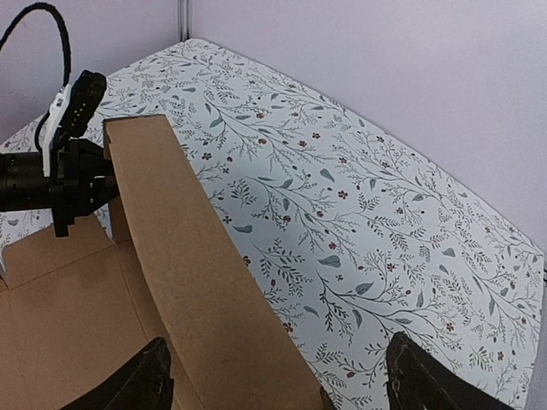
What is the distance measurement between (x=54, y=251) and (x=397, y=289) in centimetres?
48.9

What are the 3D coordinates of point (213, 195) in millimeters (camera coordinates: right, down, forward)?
(-93, -12, 436)

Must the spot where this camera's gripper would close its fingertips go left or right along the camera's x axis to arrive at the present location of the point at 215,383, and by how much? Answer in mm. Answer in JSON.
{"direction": "left", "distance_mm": 27}

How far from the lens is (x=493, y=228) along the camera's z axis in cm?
49.0

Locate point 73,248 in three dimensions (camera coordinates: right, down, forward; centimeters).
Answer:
(-27.3, 6.1, 32.9)

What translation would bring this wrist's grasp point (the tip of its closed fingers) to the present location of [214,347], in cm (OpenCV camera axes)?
(-2.9, 1.4, 3.0)

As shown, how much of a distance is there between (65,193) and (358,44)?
56.2 centimetres

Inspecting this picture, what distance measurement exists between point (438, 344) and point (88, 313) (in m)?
0.475

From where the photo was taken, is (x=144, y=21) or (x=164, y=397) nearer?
(x=164, y=397)

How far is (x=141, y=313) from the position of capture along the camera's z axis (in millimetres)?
305

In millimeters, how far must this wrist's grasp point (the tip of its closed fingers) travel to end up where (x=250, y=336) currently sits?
45

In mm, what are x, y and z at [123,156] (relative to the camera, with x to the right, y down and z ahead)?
(-114, -35, 198)

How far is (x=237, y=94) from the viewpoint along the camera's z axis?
1.951 feet

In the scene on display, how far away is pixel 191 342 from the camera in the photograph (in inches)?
4.74

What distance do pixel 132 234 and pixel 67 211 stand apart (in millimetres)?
121

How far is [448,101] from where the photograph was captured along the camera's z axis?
18.56 inches

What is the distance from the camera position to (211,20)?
0.686 meters

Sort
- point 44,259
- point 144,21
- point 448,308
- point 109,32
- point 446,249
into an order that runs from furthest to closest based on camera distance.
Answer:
point 144,21
point 109,32
point 446,249
point 448,308
point 44,259

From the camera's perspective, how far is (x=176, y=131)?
1.657 ft

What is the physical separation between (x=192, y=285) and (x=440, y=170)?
1.936 feet

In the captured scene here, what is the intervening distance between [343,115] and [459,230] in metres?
0.340

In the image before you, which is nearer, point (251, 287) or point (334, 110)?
point (251, 287)

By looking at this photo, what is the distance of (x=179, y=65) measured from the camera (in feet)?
2.111

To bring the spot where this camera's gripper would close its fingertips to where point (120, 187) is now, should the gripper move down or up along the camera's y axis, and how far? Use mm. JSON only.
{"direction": "up", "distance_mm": 63}

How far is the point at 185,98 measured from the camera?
566mm

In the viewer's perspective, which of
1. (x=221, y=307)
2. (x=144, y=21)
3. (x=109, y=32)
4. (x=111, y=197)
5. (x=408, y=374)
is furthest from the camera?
(x=144, y=21)

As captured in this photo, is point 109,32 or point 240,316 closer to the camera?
point 240,316
